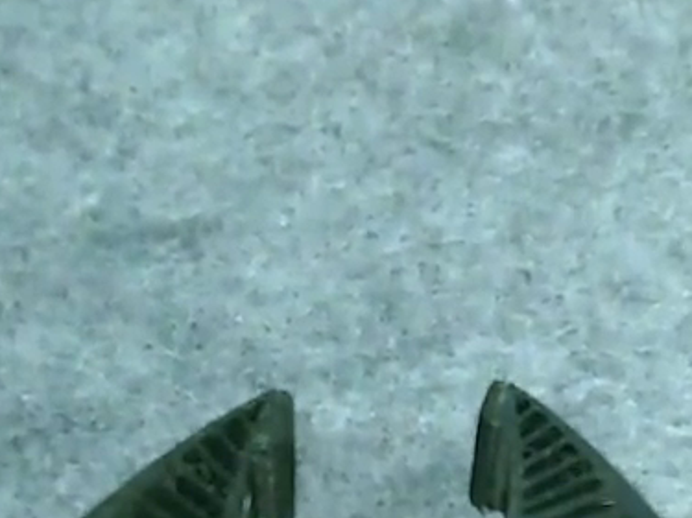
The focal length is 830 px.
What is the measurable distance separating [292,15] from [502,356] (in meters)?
0.07

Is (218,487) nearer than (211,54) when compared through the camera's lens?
Yes

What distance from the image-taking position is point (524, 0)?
13.4 cm

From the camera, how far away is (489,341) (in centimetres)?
13.6

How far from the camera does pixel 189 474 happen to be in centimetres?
10.2

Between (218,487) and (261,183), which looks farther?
(261,183)

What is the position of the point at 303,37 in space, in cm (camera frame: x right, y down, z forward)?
(-0.7, -3.5, 13.1)

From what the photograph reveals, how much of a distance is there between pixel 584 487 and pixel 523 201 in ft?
0.17

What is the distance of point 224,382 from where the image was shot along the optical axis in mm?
133

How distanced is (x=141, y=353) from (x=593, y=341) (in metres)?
0.07

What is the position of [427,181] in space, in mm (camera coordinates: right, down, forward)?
(13, -13, 134)

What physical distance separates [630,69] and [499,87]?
0.02m

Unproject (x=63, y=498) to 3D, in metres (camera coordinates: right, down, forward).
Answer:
(-0.044, 0.037, 0.131)

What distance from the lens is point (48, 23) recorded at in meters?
0.13

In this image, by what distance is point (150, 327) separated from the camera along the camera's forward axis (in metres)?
0.13

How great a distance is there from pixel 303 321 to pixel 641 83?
6.8cm

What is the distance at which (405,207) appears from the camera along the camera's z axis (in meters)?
0.13

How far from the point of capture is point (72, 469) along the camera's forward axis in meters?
0.13

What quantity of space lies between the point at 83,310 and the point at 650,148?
0.311 ft

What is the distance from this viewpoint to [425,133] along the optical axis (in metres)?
0.13

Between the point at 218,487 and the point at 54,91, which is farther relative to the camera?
the point at 54,91
